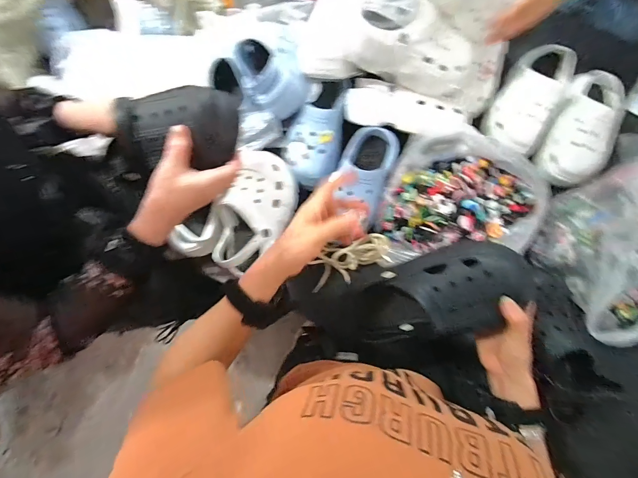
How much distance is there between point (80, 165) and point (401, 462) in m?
0.580

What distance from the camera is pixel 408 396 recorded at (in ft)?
0.787

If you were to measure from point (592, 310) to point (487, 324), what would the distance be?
0.353m

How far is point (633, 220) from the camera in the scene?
54.3 cm

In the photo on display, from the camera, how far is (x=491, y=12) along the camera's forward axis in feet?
1.775

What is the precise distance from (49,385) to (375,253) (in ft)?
5.216

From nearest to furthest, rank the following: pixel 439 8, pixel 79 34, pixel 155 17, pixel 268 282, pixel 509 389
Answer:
pixel 268 282
pixel 509 389
pixel 439 8
pixel 79 34
pixel 155 17

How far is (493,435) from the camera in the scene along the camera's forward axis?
0.737ft

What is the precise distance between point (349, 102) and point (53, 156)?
20.22 inches

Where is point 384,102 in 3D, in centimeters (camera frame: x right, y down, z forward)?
(13.4, -27.7, 60.7)

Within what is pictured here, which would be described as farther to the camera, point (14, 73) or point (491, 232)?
point (14, 73)

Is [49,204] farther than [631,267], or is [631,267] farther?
[631,267]

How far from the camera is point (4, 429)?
127.3cm

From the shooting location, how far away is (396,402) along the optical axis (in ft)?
0.741

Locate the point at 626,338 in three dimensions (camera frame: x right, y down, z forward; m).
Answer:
(0.549, 0.179, 0.533)

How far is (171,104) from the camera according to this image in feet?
1.257

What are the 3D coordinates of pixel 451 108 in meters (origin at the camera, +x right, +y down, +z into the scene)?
(0.262, -0.257, 0.587)

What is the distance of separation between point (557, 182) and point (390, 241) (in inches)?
14.67

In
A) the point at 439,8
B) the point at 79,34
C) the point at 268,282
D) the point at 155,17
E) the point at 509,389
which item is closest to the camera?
the point at 268,282

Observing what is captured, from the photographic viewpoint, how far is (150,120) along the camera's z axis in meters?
0.386

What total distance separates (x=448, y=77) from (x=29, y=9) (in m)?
0.970

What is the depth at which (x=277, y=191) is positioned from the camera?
0.559 metres

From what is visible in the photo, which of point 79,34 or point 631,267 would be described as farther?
point 79,34
